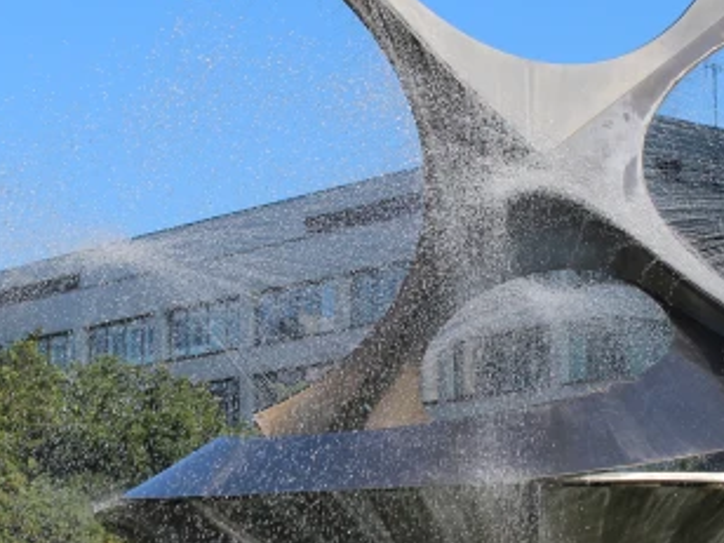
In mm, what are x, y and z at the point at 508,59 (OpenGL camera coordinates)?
(990, 1425, -15471)

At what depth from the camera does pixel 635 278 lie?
49.8ft

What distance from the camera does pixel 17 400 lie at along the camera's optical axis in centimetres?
4715

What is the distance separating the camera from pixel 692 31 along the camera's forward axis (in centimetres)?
1622

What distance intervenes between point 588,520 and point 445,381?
24.3m

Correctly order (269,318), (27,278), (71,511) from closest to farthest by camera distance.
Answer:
1. (71,511)
2. (269,318)
3. (27,278)

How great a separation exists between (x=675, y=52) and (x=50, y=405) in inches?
1325

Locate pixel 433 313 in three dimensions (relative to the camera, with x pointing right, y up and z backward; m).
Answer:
(0.51, -0.30, -16.16)

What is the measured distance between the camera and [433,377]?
37.0 meters

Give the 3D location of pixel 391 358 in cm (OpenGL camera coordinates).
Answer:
(21, -62, -1638)

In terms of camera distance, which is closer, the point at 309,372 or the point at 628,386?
the point at 628,386

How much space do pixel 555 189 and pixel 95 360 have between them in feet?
147

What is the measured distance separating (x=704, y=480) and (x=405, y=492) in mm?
1785

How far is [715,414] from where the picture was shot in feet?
47.8

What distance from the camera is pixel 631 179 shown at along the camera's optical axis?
15366mm

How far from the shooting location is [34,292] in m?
65.8

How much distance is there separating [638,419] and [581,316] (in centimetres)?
2193

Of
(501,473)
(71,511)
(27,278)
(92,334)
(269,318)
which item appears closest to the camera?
(501,473)

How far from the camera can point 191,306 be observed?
61125 millimetres

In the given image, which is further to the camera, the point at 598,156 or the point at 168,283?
the point at 168,283

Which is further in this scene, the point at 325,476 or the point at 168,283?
the point at 168,283

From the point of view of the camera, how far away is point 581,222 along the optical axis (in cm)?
1508

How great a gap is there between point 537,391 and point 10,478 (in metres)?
10.3
